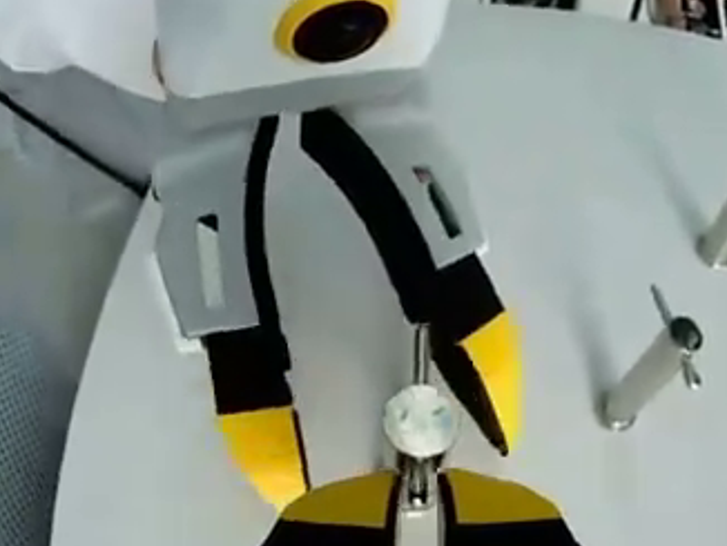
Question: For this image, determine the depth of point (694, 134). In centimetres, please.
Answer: Approx. 29.6 centimetres

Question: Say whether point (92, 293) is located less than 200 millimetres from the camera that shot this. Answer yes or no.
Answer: No

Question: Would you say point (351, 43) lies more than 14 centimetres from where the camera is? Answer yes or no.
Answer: No

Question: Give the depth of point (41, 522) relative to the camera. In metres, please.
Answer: Approx. 0.168 metres

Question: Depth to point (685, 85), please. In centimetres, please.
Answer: Approx. 35.1 centimetres

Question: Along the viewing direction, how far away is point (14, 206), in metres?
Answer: Approx. 0.201 metres

